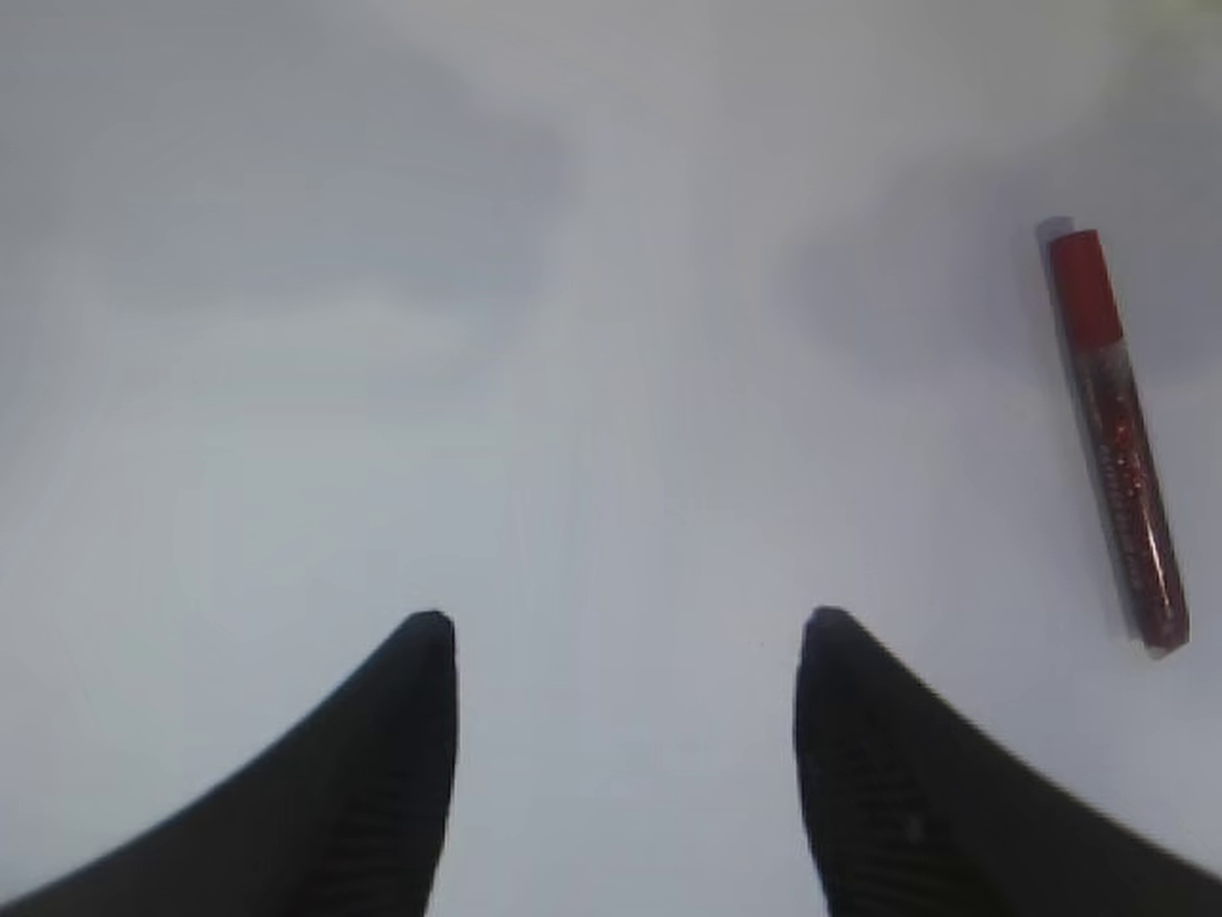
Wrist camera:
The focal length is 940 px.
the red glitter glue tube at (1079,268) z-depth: 10.4 in
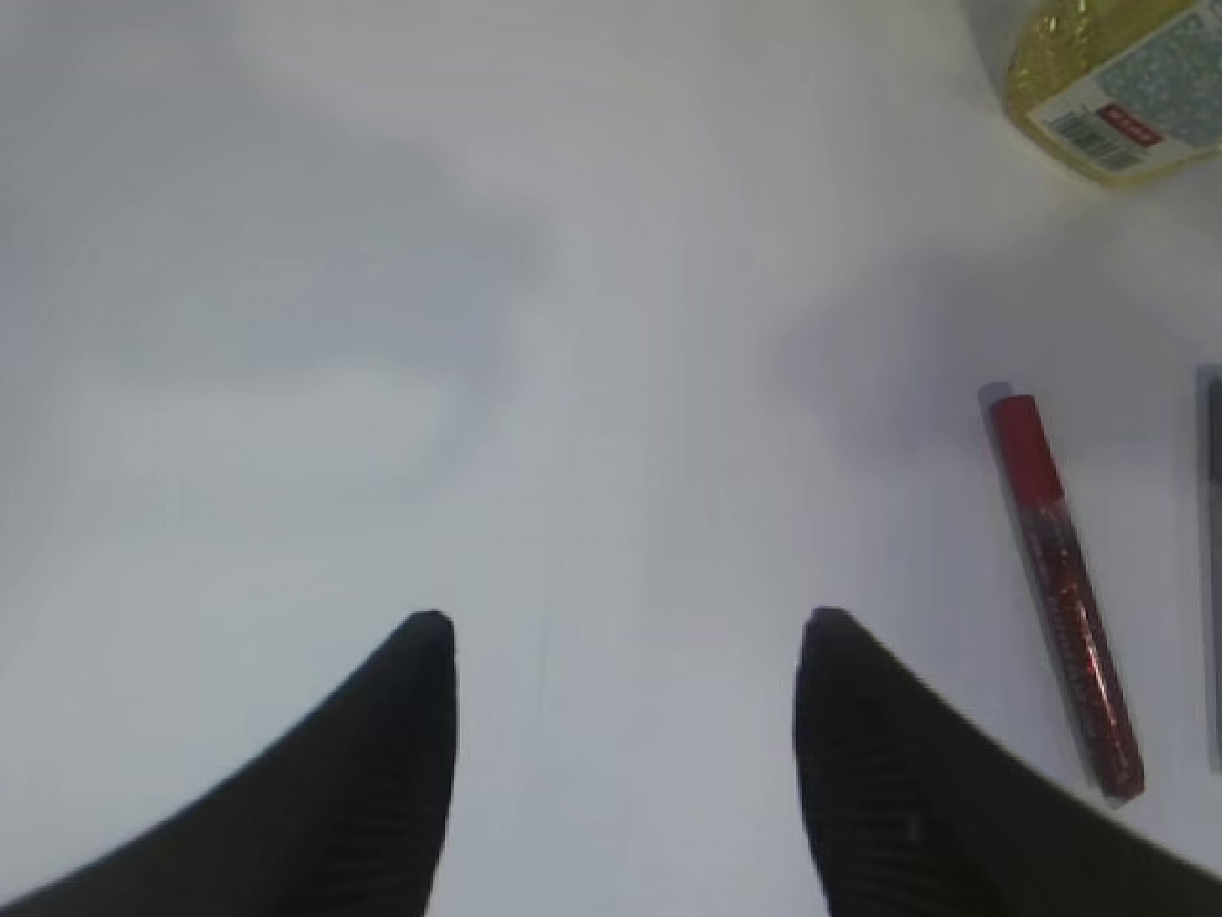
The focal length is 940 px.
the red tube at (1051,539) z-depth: 11.2 in
